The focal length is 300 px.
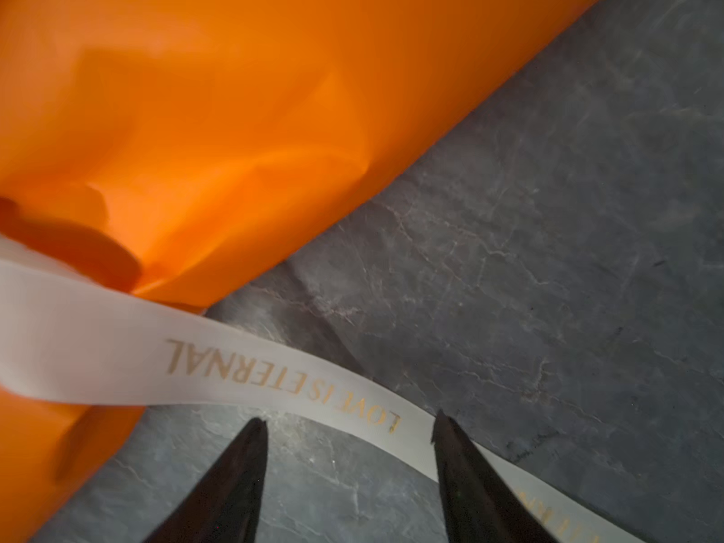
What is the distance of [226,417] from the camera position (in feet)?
0.486

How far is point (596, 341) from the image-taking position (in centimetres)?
15.7

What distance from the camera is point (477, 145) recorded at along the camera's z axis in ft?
0.480

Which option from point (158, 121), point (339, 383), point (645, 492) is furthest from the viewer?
point (645, 492)

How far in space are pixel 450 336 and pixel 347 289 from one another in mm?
55

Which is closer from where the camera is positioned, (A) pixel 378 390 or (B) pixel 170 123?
(B) pixel 170 123

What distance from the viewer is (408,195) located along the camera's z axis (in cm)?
14.6

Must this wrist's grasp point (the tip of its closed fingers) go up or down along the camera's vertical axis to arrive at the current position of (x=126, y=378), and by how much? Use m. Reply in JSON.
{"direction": "up", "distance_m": 0.020}

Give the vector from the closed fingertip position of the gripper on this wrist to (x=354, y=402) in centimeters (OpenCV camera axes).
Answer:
(0.1, 1.0, 5.0)

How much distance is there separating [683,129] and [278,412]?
0.771 ft

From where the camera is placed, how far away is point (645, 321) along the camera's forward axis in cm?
15.8

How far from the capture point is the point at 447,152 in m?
0.146

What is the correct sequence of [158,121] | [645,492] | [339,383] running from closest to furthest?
[158,121], [339,383], [645,492]

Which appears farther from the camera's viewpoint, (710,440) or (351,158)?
(710,440)

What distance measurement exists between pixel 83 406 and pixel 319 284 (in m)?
0.090

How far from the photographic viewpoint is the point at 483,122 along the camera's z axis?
0.146 metres

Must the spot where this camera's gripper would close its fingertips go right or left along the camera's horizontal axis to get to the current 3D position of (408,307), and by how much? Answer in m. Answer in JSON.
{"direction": "right", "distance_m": 0.027}

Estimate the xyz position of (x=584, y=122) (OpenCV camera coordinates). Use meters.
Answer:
(0.106, -0.067, 0.149)

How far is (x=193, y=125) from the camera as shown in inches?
2.89

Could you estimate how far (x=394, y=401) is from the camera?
0.499 feet

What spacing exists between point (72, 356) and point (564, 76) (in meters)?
0.212

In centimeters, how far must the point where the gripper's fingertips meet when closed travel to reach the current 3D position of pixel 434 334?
7.1

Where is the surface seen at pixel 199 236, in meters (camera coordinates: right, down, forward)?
(-0.043, -0.009, 0.079)

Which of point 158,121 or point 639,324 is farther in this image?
point 639,324

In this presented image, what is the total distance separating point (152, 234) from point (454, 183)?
0.125 m

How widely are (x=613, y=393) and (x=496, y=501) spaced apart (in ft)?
0.446

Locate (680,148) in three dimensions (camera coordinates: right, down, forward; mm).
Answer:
(154, -56, 153)
